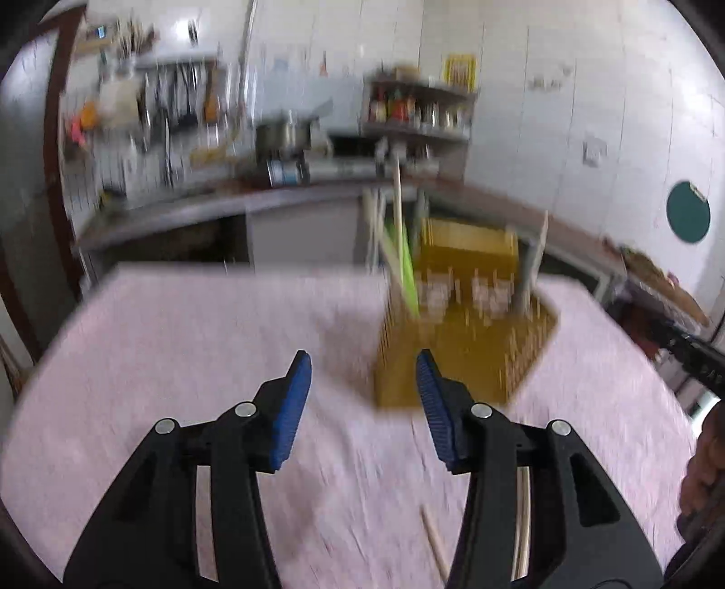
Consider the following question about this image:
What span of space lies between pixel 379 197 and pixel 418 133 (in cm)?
82.5

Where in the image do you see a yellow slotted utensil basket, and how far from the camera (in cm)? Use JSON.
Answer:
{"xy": [467, 344], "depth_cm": 20.7}

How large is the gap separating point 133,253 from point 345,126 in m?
1.416

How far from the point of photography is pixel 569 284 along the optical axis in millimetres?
549

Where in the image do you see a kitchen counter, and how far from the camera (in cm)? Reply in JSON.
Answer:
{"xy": [317, 195], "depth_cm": 99.5}

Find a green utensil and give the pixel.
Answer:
[408, 276]

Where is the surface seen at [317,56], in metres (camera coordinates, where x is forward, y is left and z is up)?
(1.166, 0.250, 1.318)

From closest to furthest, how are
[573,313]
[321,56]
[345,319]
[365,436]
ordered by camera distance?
[365,436] < [345,319] < [573,313] < [321,56]

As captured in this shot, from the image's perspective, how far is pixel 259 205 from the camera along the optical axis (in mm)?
867

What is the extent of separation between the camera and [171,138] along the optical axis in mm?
883

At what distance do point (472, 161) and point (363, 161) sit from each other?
893 millimetres

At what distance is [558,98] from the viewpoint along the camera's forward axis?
1.025 m

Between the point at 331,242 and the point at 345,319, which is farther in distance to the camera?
the point at 331,242

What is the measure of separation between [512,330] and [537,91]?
5.837 feet

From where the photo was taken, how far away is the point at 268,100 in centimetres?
114.9

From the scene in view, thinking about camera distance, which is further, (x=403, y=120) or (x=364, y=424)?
(x=403, y=120)

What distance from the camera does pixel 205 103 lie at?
91.1 centimetres

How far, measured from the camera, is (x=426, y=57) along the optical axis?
1.528 meters

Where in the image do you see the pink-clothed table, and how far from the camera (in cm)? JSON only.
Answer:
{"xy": [181, 363], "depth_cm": 26.3}

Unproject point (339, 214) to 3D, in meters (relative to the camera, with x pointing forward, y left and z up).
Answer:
(1.193, 0.098, 0.328)

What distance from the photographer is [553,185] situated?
4.202ft
